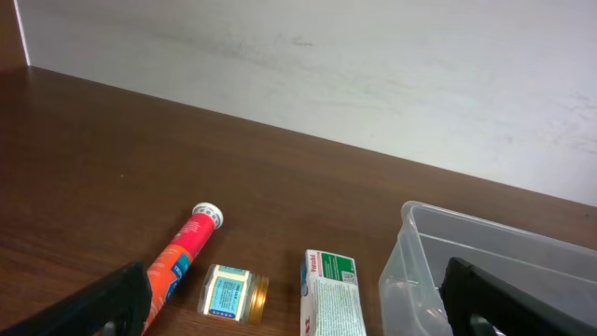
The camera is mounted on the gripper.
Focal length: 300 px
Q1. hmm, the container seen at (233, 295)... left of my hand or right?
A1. left

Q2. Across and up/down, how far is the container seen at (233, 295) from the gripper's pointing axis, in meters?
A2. 0.051 meters to the left, 0.120 meters down

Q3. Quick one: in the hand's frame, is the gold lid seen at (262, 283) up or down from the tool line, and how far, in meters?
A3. 0.124 meters down

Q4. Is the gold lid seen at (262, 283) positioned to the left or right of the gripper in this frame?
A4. left

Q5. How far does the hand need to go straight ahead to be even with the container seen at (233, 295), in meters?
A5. approx. 0.097 meters

